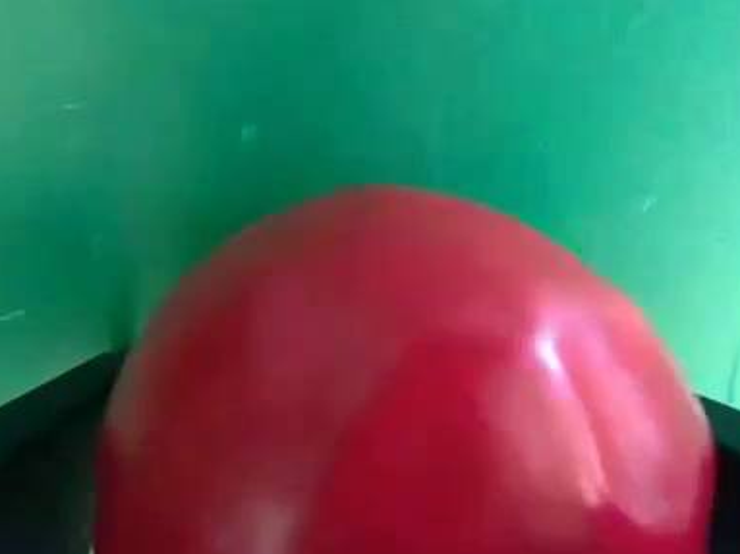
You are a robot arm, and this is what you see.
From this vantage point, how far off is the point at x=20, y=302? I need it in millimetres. 99 mm
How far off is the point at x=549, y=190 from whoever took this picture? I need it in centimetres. 11.1 cm
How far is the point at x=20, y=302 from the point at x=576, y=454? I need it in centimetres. 8.7 cm
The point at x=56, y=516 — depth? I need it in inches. 3.0 in
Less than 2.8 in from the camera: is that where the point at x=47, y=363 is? no
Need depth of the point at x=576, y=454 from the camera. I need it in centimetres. 6.6 cm
